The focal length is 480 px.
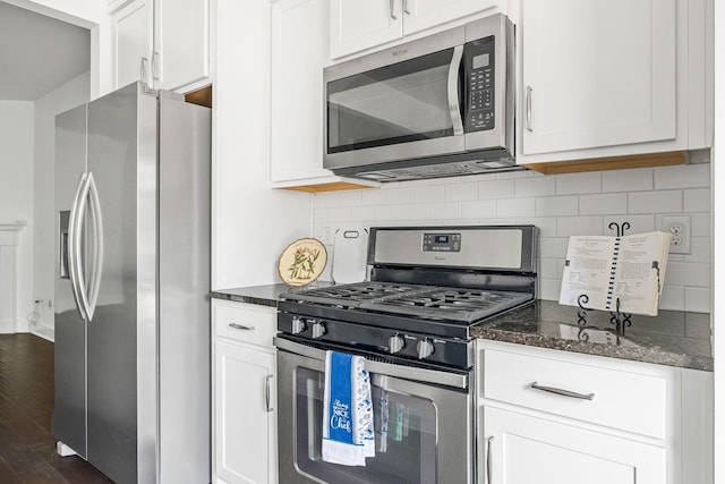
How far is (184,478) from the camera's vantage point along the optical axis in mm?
2146

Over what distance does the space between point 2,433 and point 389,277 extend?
2.51m

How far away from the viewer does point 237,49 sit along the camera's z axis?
2.28m

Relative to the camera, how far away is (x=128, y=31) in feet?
8.86

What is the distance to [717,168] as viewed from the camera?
100 centimetres

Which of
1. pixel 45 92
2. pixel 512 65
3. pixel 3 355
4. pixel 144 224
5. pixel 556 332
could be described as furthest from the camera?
pixel 45 92

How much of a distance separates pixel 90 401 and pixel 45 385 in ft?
6.14

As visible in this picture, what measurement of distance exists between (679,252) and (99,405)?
247cm

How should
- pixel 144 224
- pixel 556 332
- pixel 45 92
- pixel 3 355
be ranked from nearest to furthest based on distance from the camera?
pixel 556 332, pixel 144 224, pixel 3 355, pixel 45 92

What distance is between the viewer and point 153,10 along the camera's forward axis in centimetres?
254

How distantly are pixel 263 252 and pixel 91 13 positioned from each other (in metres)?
1.81

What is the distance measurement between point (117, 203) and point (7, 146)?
488 centimetres

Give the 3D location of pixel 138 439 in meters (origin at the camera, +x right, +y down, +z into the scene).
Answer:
(-0.94, 0.83, 2.01)

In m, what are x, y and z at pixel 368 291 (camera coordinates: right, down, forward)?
(0.02, 0.20, 1.89)

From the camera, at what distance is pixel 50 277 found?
5504mm

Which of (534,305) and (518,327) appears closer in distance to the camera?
(518,327)

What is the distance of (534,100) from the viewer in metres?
1.56

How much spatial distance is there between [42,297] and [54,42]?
3087mm

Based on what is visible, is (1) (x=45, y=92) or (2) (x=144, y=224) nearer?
(2) (x=144, y=224)

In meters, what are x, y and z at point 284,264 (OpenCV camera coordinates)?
(-0.38, 0.11, 2.36)

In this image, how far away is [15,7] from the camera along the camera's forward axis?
340 centimetres

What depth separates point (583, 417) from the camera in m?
1.17

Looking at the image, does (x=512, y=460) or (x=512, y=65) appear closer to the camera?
(x=512, y=460)
